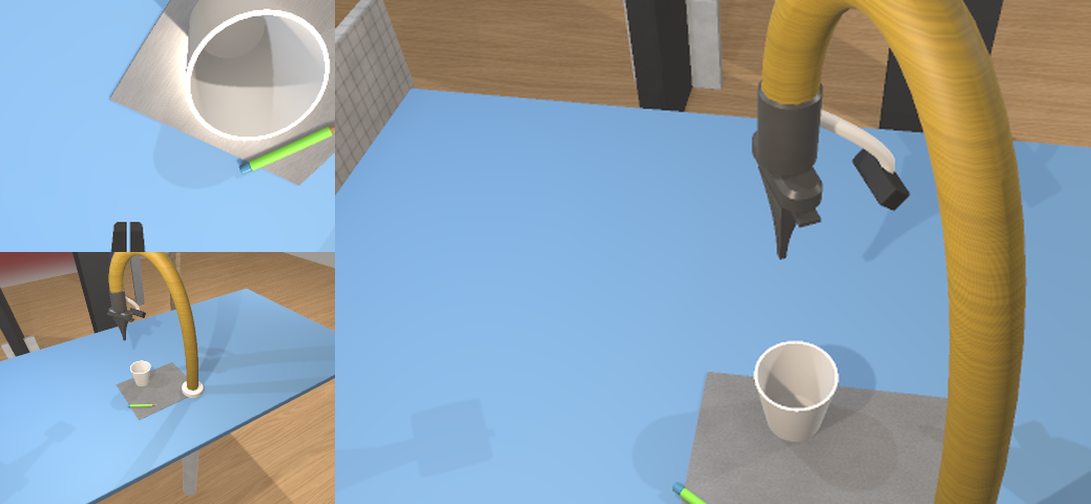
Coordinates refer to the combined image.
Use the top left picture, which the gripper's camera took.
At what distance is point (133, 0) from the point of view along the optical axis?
9.96 inches

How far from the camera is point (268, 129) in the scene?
0.229 m

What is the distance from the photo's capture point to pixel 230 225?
1.410ft

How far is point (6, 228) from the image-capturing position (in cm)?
41.5
